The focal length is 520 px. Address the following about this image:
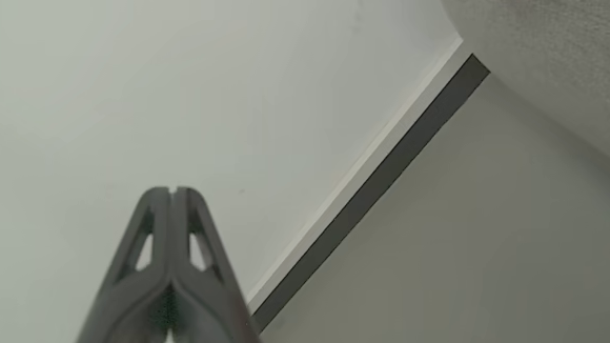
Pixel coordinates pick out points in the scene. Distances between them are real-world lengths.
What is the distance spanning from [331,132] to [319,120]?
2.7 centimetres

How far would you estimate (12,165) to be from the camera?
0.62m

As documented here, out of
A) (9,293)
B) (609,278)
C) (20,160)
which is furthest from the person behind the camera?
(9,293)

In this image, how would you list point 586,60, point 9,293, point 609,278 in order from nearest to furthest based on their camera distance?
point 586,60 < point 609,278 < point 9,293

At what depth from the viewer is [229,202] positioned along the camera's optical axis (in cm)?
75.0

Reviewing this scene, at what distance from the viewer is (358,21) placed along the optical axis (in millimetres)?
659

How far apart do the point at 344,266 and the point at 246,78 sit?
1.113 feet

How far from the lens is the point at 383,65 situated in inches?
27.67

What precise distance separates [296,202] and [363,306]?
172 mm

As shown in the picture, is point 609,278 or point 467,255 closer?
point 609,278

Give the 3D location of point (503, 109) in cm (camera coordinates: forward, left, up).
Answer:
(71.2, -23.7, 7.7)

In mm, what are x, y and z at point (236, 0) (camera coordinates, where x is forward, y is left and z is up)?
(599, 81, 199)

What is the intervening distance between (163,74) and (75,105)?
120 mm

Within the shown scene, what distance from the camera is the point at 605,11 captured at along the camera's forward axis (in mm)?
257

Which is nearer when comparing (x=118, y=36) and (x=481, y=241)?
(x=118, y=36)

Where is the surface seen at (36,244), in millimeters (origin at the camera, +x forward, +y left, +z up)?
(696, 392, -109)

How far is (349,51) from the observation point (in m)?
0.68

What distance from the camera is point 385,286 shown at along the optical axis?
29.39 inches

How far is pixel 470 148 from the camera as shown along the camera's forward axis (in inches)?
28.71

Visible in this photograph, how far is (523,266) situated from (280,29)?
0.37m

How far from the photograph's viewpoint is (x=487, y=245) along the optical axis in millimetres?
656

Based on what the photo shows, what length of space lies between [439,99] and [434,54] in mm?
61

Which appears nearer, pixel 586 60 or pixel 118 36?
pixel 586 60
